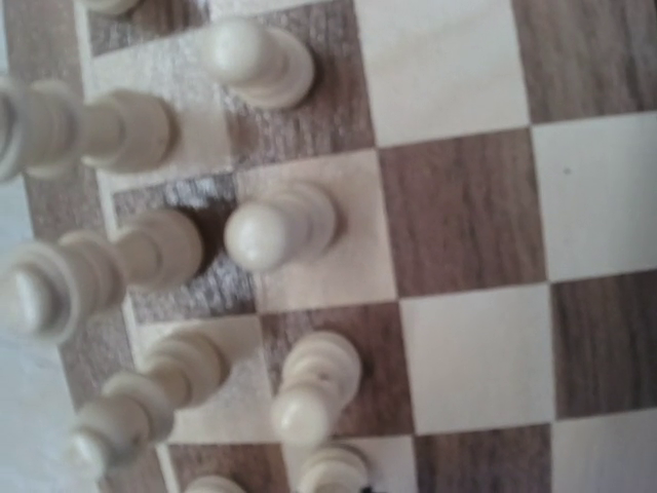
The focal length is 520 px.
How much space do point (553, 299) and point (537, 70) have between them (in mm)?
45

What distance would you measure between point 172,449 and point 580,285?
100mm

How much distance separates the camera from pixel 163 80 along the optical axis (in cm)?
10.6

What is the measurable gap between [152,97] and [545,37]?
8.0cm

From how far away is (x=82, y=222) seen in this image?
0.377 feet

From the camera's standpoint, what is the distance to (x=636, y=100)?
3.53 inches

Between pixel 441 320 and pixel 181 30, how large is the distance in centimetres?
8.1

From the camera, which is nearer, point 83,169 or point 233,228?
point 233,228

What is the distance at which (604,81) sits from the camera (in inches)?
3.55

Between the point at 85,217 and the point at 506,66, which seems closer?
the point at 506,66

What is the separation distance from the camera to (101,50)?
108mm

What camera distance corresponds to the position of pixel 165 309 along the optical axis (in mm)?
115

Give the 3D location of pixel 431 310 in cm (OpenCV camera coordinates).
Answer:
(2.2, 1.3, 10.4)

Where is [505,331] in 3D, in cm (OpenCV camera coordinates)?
(3.7, 1.7, 10.1)

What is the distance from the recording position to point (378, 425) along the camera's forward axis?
0.360ft

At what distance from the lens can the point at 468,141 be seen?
0.097 m

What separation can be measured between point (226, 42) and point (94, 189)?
57 millimetres

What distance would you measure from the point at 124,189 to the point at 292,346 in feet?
0.166

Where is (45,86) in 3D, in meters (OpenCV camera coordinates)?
(-0.044, -0.025, 0.075)

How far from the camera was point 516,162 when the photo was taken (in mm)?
96
